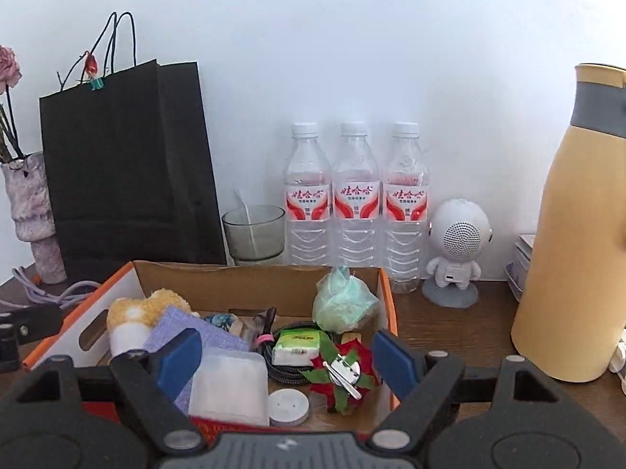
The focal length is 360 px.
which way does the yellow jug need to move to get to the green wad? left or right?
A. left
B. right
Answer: A. left
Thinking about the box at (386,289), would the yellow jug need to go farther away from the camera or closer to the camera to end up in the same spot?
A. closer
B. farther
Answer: B. farther
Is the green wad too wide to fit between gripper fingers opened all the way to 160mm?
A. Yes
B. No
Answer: B. No
